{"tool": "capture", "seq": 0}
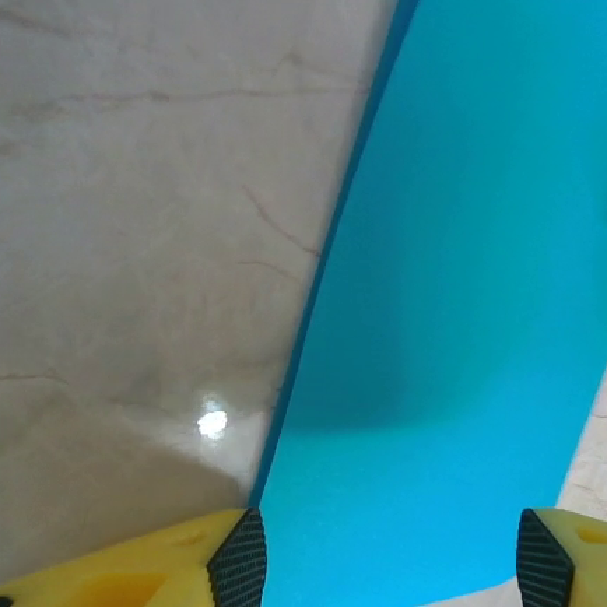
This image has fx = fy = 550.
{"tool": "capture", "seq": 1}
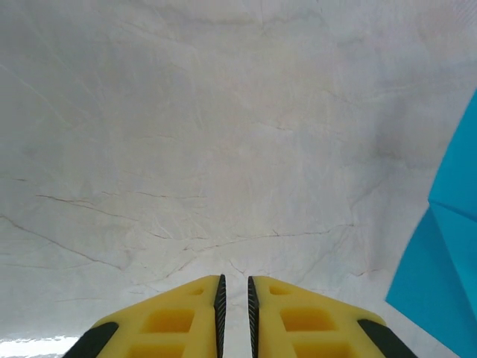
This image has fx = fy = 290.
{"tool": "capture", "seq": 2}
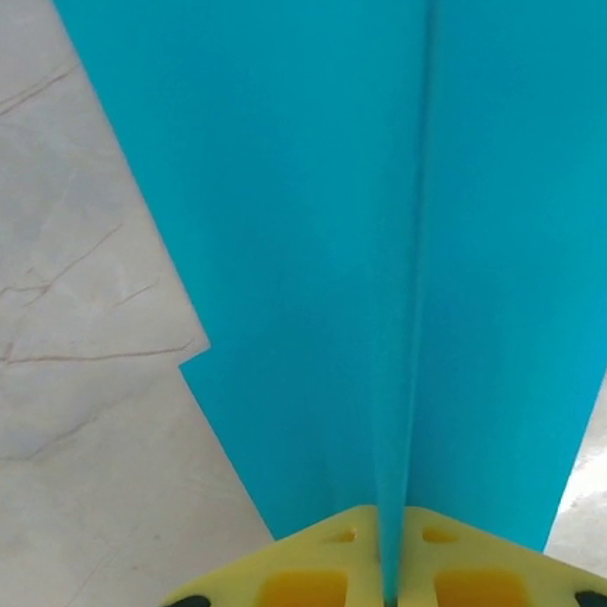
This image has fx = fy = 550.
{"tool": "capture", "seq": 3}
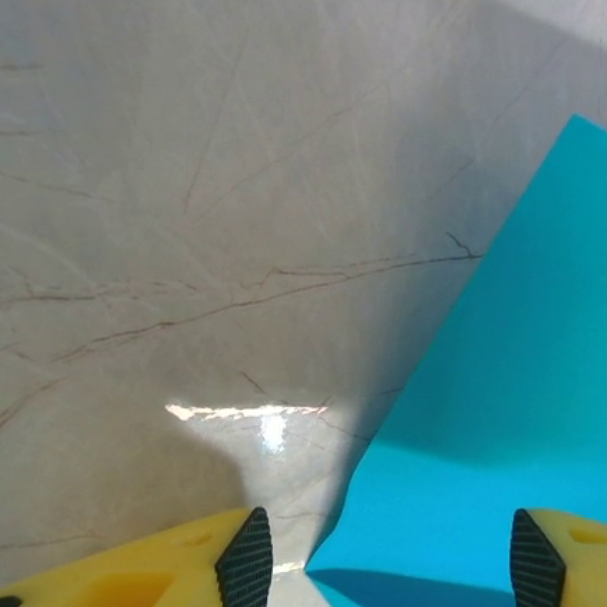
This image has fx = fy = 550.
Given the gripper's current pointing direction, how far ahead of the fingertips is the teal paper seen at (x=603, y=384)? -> Approx. 3 cm.
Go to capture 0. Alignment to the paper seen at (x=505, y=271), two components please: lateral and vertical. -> Right 2 cm, up 3 cm.
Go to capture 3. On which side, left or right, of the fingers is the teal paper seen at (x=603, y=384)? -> Right.
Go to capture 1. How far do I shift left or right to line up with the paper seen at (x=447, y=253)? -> Right 15 cm.
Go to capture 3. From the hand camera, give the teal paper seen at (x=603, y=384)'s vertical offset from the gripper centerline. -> Up 1 cm.
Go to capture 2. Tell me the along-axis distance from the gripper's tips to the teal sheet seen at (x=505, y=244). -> Approx. 3 cm.
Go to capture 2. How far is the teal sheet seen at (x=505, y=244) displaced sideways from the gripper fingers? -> Right 2 cm.
